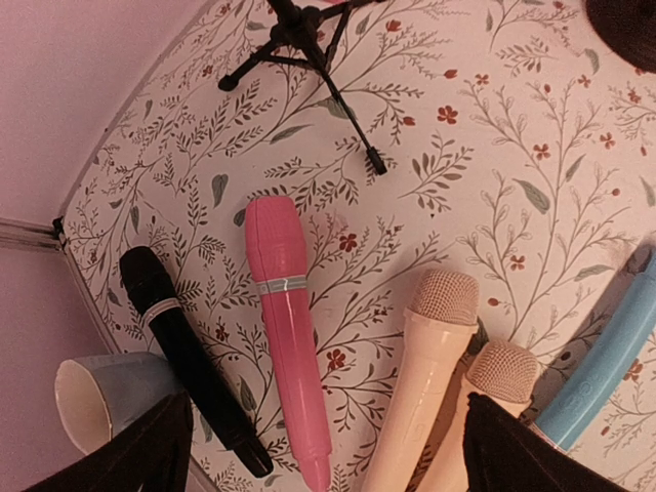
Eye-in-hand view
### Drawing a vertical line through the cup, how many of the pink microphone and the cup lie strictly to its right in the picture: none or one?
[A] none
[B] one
[B]

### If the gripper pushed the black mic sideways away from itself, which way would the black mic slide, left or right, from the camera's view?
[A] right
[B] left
[B]

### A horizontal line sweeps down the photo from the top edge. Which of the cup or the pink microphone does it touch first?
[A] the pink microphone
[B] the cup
[A]

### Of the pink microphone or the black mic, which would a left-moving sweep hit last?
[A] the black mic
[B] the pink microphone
[A]

